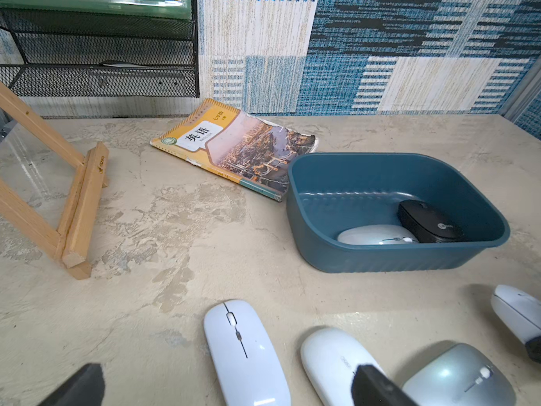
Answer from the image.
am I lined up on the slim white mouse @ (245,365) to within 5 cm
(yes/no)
no
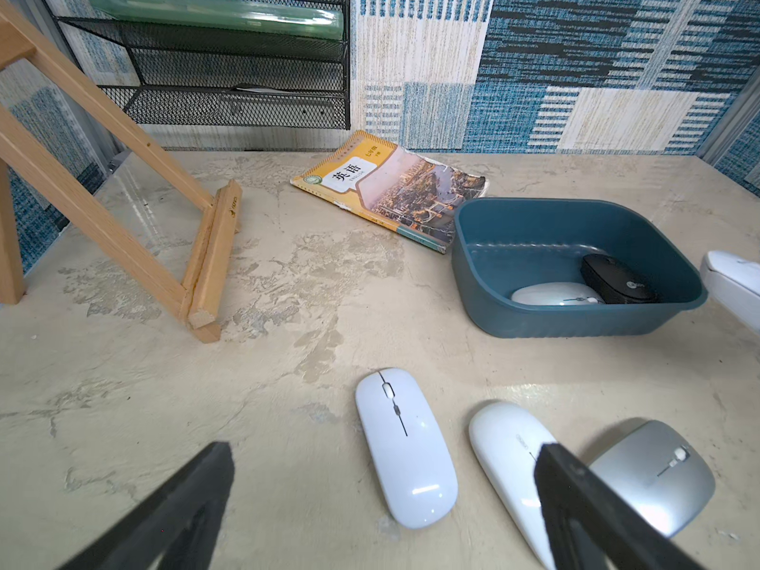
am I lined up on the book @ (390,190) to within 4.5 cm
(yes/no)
yes
